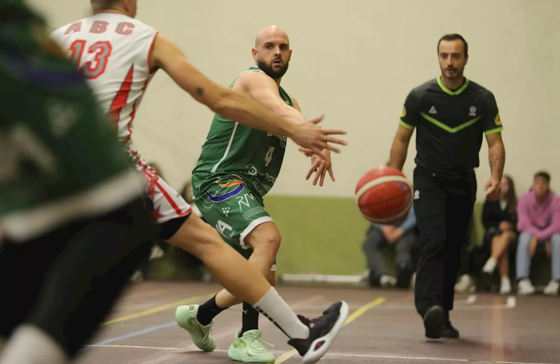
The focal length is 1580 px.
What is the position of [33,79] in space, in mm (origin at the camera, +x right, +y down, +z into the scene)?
(-631, -261, 4040)

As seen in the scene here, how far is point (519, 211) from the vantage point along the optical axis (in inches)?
876

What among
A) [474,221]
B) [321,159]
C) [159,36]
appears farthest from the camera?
[474,221]

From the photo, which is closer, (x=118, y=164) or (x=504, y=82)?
(x=118, y=164)

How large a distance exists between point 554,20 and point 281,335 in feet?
41.7

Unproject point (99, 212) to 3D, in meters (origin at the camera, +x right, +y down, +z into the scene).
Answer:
(-0.49, 0.08, 4.32)

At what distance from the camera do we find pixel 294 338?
24.3 feet

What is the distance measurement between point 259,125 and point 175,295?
13297mm

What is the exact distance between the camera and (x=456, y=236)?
12.4m

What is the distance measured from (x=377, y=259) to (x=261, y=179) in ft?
42.3

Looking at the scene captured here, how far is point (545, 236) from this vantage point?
21.8m

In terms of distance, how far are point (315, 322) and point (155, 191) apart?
1300 mm

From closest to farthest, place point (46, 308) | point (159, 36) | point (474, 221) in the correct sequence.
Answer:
point (46, 308)
point (159, 36)
point (474, 221)

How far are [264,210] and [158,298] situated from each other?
30.7 feet

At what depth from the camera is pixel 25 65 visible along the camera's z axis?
4036 millimetres

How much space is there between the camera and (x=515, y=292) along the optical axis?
2228cm

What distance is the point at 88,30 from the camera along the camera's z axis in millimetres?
6697

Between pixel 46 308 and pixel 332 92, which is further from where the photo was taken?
pixel 332 92

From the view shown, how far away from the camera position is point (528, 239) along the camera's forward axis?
862 inches

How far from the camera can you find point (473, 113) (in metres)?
12.4

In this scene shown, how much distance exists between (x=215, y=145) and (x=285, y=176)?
49.0 ft

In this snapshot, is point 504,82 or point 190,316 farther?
point 504,82

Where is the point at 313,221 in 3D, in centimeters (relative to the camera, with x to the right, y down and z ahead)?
(53, 62, 2465)
